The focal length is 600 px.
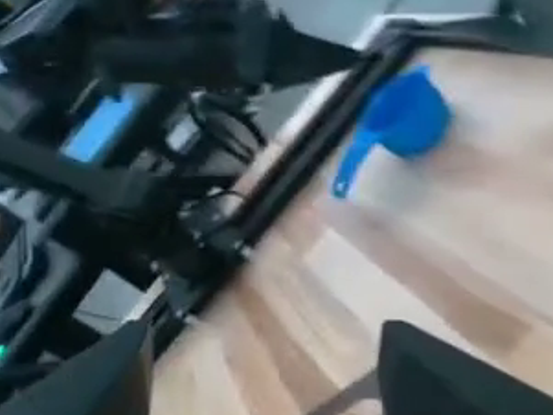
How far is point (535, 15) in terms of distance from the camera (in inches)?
9.13

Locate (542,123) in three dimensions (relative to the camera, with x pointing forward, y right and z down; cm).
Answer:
(49.1, 20.5, -6.4)

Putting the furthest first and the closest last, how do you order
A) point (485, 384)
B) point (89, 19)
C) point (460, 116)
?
point (460, 116), point (89, 19), point (485, 384)

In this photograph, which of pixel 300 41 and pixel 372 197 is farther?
pixel 372 197

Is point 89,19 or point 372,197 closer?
point 89,19

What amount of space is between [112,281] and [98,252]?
7.5 cm

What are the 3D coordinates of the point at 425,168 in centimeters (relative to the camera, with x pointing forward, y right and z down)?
(56.7, 13.4, -3.5)

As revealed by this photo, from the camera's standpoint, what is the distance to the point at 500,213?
1.520ft

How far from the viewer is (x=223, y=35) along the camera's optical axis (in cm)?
47.0

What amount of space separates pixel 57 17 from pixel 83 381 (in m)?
0.467

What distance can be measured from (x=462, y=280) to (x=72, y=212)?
78.8cm

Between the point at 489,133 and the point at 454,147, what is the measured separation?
0.033 meters

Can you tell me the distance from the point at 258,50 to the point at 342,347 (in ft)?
0.807

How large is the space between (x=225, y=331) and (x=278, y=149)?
0.292 m

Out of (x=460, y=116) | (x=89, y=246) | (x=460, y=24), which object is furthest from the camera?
(x=89, y=246)

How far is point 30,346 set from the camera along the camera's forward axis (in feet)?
3.367

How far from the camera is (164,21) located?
1.548 ft

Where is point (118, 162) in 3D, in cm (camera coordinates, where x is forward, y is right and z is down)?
(110.3, -29.7, -8.4)

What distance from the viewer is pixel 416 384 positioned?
0.298 feet

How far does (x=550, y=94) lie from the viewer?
1.667ft

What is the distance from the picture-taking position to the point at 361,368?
46.4 cm

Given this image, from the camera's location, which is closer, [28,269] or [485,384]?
[485,384]

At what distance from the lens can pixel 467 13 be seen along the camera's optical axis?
25.91 inches
